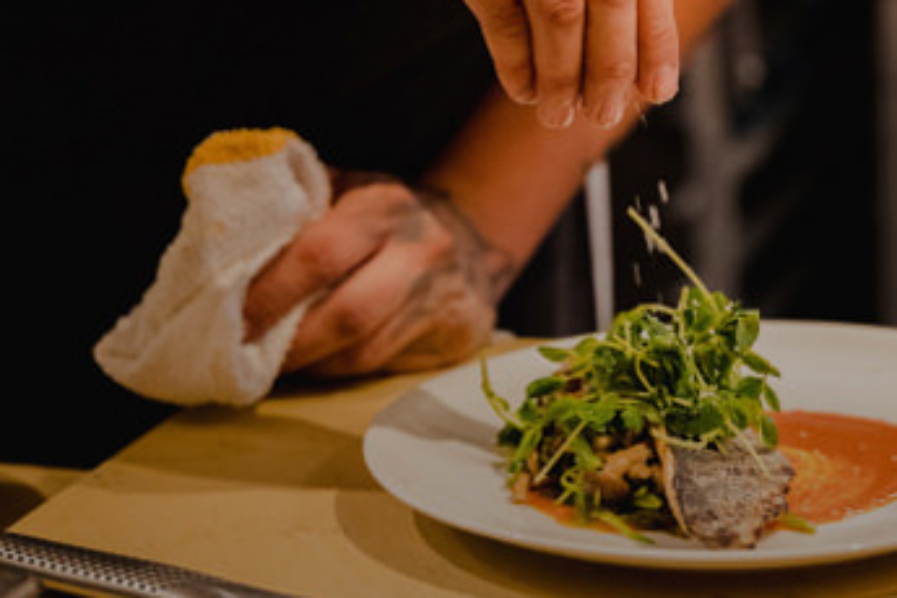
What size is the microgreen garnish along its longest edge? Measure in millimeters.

~111 millimeters

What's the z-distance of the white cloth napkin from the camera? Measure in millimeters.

~1037 millimeters

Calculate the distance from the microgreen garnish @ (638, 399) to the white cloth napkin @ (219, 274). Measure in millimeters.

~197 millimeters

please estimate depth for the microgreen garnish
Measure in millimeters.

~951 millimeters

